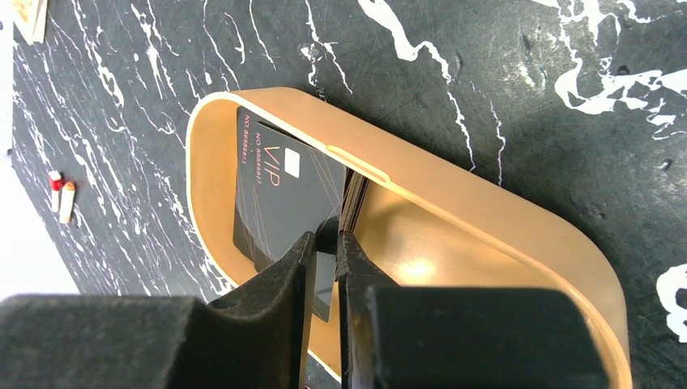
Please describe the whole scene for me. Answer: A tan-orange container with rounded corners sits on a black surface with white marble veining, and black cards printed with VIP lie inside it. Two dark gripper fingers reach in from the bottom of the view. Off to the left are two small objects, one red and white and the other orange and pale, near the surface's edge.
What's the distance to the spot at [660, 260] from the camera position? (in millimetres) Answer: 106
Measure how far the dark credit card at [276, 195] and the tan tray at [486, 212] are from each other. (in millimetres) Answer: 96
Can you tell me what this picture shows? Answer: A black gripper is reaching into a tan-orange bin that holds dark VIP cards, on a black marble-patterned surface.
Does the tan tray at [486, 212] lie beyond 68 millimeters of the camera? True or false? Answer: True.
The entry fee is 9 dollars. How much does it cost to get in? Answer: It costs 9 dollars to get in.
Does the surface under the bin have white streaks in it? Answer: Yes, it does.
